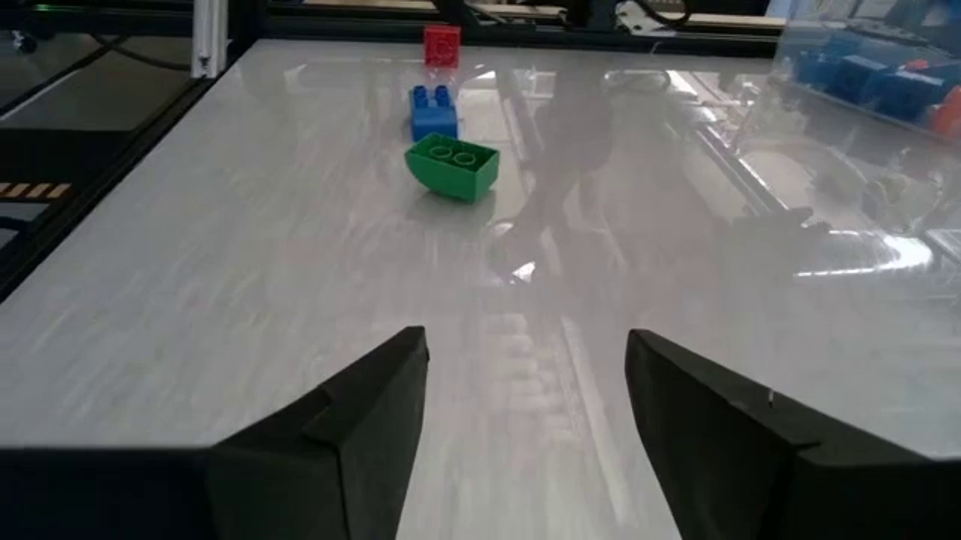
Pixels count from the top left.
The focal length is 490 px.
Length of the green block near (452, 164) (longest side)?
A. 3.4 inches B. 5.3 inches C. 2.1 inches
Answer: C
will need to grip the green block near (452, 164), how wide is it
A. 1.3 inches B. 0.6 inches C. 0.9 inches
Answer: A
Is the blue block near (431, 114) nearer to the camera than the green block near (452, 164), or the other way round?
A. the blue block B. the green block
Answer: B
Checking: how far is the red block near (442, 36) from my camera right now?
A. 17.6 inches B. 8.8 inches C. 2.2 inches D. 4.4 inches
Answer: A
